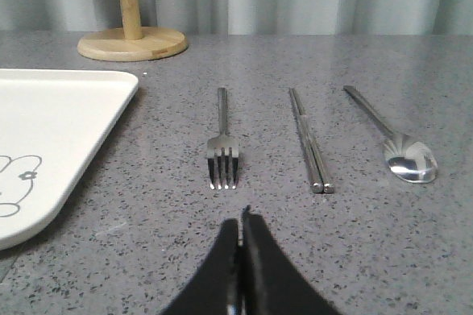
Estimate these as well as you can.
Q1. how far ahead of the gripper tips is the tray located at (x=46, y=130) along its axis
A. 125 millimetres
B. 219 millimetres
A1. B

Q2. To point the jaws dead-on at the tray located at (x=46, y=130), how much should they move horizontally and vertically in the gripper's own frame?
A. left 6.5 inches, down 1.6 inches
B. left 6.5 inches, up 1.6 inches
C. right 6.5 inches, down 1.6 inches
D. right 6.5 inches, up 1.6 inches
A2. A

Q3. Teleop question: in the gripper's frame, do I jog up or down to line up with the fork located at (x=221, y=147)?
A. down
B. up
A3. A

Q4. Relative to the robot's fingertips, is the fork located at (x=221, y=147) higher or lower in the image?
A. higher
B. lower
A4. A

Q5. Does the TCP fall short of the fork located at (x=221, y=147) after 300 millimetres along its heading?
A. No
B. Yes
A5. A

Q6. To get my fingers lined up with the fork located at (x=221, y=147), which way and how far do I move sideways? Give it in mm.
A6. Left 14 millimetres.

